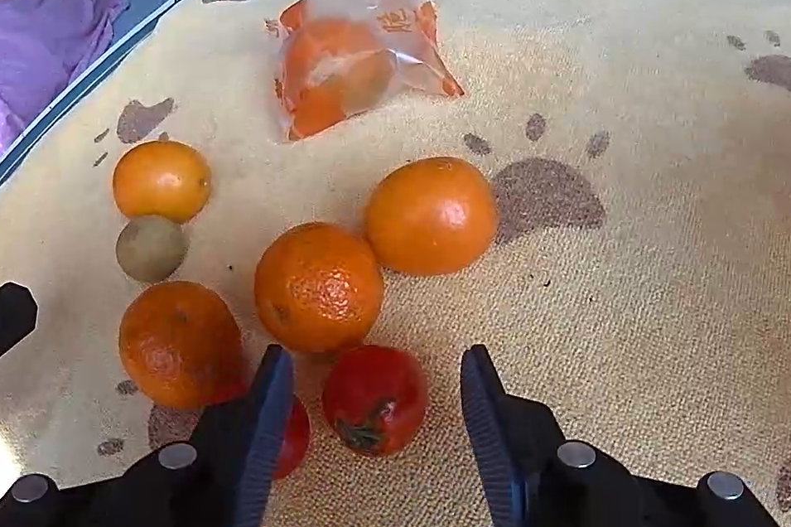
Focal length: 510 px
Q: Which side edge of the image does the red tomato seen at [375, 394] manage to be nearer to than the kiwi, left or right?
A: right
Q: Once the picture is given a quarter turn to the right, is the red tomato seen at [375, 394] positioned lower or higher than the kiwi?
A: lower
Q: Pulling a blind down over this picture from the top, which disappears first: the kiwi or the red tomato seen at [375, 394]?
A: the kiwi
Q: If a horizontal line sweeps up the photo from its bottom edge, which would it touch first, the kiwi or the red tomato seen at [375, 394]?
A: the red tomato
